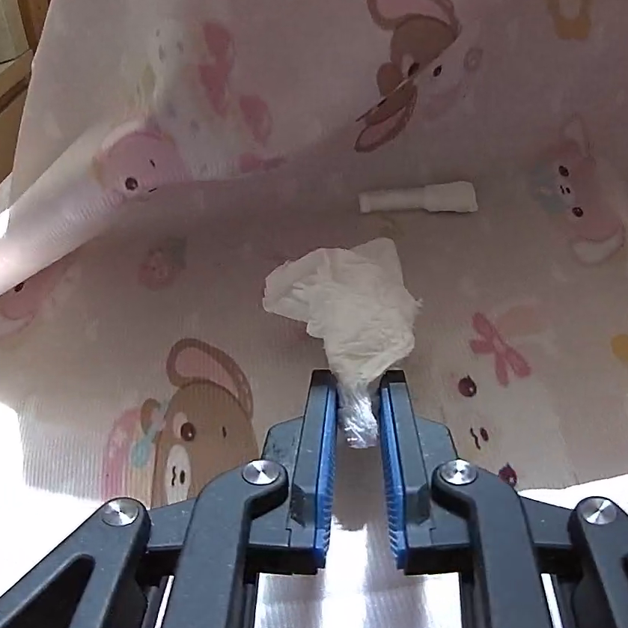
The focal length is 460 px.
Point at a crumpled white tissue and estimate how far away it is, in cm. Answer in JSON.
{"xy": [352, 306], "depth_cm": 13.9}
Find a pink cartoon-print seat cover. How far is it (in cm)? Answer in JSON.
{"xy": [618, 335], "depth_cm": 15.7}
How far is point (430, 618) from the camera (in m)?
0.093
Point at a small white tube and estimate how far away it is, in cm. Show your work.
Position in the image: (419, 197)
Endpoints: (358, 197), (476, 197)
Span in pixels = 476 − 358 = 118 px
Real span ≈ 5.4 cm
Depth = focal length × real span ÷ span in pixels = 460 × 5.4 ÷ 118 = 21.1 cm
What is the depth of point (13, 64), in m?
0.370
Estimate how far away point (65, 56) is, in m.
0.134
